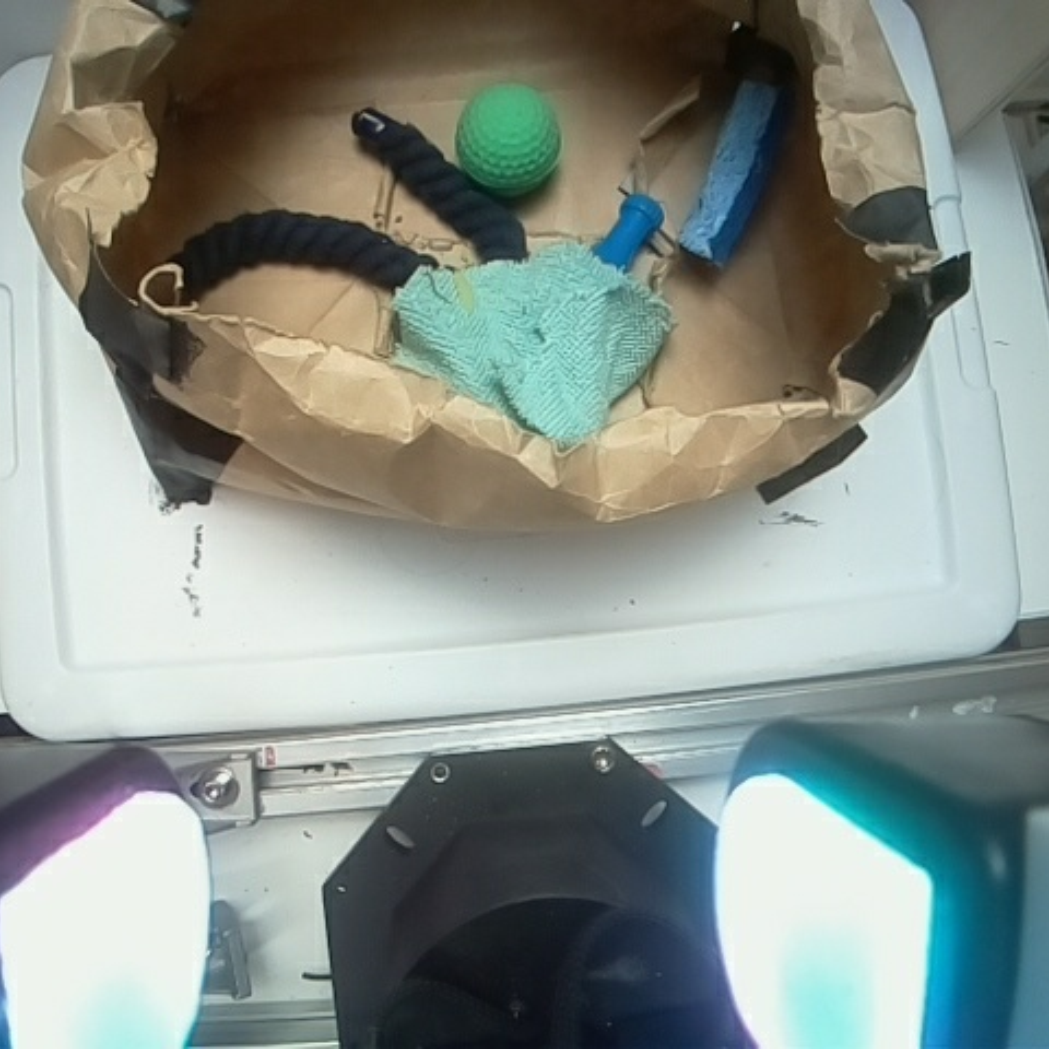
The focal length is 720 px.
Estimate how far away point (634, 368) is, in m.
0.272
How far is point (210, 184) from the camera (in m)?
0.303
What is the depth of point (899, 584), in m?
0.286
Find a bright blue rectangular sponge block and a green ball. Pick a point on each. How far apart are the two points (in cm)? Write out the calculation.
Bright blue rectangular sponge block: pixel (757, 121), depth ≈ 25.3 cm
Green ball: pixel (508, 130), depth ≈ 27.2 cm
Offset in the image plane ≈ 9.0 cm
Depth offset = 27.2 - 25.3 = 1.9 cm
Total distance = sqrt(offset in the image plane^2 + depth offset^2) = sqrt(9.0^2 + 1.9^2) = 9.2 cm
